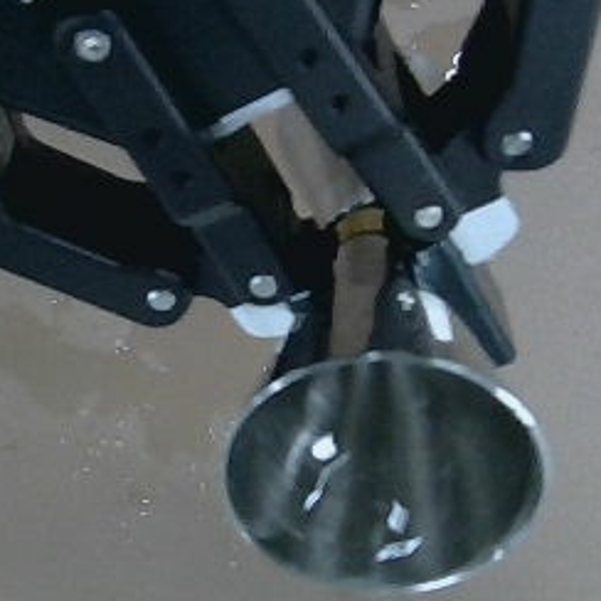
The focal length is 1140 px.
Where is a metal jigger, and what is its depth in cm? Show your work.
Pixel: (385, 469)
Edge pixels: (225, 470), (545, 470)
Apparent size = 545 - 225 = 320 px
Actual size ≈ 4.7 cm
Distance from the camera = focal length · actual size / apparent size = 1140 · 4.7 / 320 = 16.7 cm
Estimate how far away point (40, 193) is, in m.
0.203
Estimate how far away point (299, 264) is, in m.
0.206
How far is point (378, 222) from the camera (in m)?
0.203
